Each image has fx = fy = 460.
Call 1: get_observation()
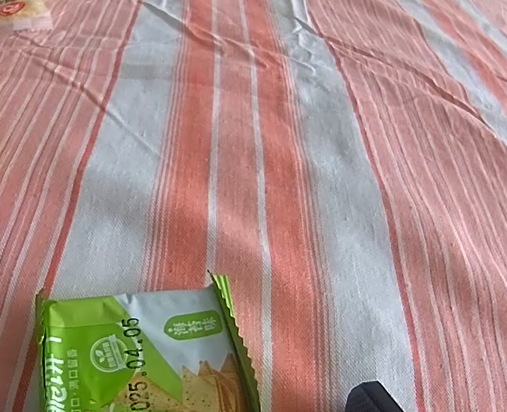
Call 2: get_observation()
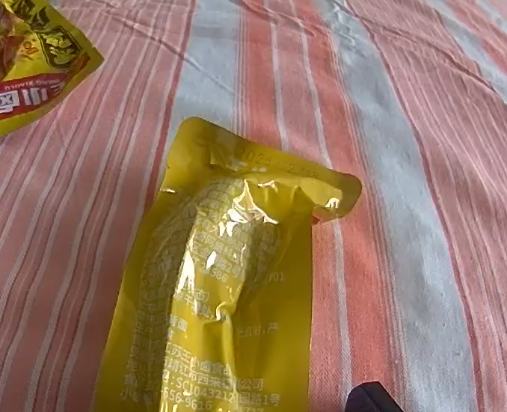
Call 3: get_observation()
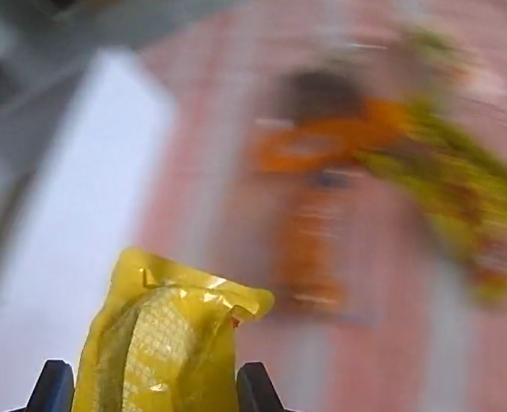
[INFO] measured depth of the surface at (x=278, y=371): 247 millimeters.
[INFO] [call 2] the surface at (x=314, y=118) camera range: 201 millimeters.
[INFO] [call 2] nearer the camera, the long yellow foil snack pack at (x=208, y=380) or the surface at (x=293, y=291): The long yellow foil snack pack at (x=208, y=380).
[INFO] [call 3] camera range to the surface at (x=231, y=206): 344 millimeters.
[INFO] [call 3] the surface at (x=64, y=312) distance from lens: 354 millimeters.
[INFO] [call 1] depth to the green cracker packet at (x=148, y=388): 100 millimeters.
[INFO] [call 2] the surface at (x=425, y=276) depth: 151 millimeters.
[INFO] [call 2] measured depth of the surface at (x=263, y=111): 199 millimeters.
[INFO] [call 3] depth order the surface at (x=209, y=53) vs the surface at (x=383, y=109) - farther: The surface at (x=209, y=53).
